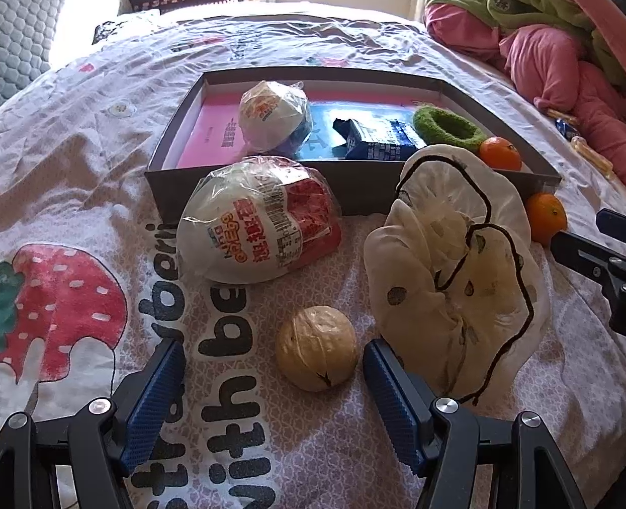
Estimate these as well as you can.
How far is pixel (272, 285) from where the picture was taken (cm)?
14.2 cm.
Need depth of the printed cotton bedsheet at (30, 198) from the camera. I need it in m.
Roughly 0.179 m from the viewpoint.
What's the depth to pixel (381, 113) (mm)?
It's about 290 mm away.
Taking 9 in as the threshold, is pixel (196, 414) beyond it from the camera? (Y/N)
N
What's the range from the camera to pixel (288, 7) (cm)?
107.3 cm, roughly.
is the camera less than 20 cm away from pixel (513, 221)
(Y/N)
Y
